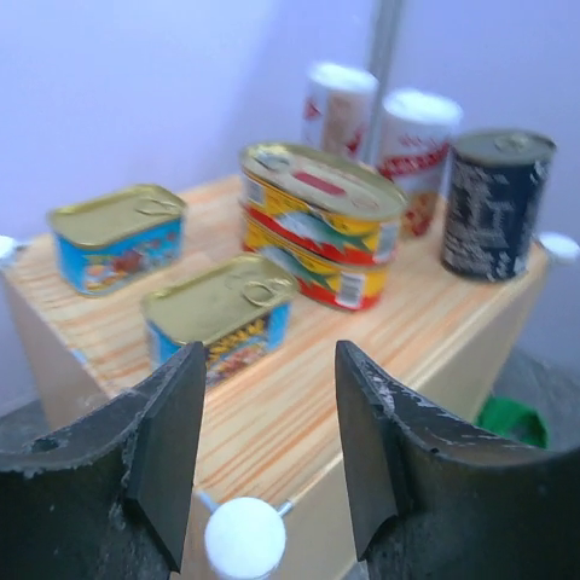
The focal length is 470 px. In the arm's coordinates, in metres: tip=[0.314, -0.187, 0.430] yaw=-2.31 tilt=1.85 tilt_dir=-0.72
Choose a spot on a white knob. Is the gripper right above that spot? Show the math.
White knob: pixel (245, 534)
Spot straight below the gripper: (252, 533)
Gap right in the picture ≈ -0.003 m
Gap up in the picture ≈ 0.000 m
Picture right, in the arm's axes = (cos(yaw), sin(yaw)) = (cos(-2.31), sin(-2.31)) = (-0.674, -0.739)
Picture up, in the arm's axes = (-sin(yaw), cos(yaw)) = (0.739, -0.674)
Move = gap right × picture right + gap up × picture up = -0.003 × (-0.674, -0.739) + 0.000 × (0.739, -0.674) = (0.002, 0.002) m
Goal = tip + move = (0.314, -0.187) + (0.002, 0.002) = (0.316, -0.185) m
Distance to move = √(0.002² + 0.002²) = 0.003 m
Lined up (within 0.02 m)? 0.003 < 0.02, so yes
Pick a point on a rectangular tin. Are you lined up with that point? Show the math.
Rectangular tin: pixel (232, 308)
Spot straight below the gripper: (252, 533)
Gap right in the picture ≈ -0.018 m
Gap up in the picture ≈ 0.122 m
Picture right, in the arm's axes = (cos(yaw), sin(yaw)) = (cos(-2.31), sin(-2.31)) = (-0.674, -0.739)
Picture up, in the arm's axes = (-sin(yaw), cos(yaw)) = (0.739, -0.674)
Move = gap right × picture right + gap up × picture up = -0.018 × (-0.674, -0.739) + 0.122 × (0.739, -0.674) = (0.102, -0.069) m
Goal = tip + move = (0.314, -0.187) + (0.102, -0.069) = (0.416, -0.256) m
Distance to move = √(0.102² + (-0.069)²) = 0.123 m
Lined up (within 0.02 m)? 0.123 ≥ 0.02, so no
